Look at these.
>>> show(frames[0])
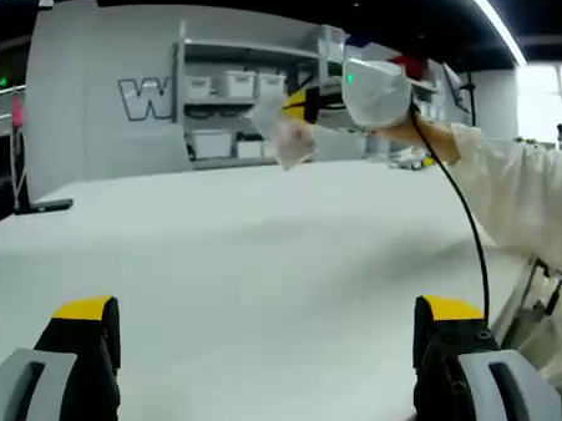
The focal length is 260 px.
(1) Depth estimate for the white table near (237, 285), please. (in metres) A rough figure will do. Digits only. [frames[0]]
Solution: 0.25
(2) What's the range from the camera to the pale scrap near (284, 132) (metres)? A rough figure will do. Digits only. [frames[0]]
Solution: 0.39
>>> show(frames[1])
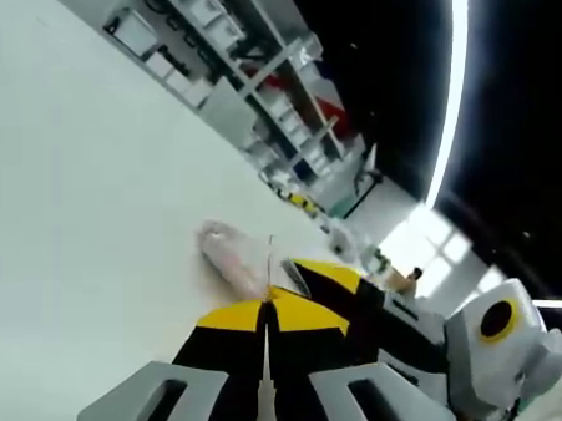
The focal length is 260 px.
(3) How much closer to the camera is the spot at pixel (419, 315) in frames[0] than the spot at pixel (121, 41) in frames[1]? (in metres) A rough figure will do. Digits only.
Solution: 1.51
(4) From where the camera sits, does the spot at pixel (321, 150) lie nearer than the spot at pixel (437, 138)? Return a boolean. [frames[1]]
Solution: False
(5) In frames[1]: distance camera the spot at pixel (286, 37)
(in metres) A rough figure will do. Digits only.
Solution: 2.80
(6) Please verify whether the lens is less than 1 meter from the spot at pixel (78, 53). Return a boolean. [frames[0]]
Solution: False
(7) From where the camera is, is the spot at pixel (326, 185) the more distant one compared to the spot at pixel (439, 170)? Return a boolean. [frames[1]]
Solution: True
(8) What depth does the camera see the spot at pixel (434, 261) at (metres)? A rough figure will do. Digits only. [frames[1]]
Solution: 4.53
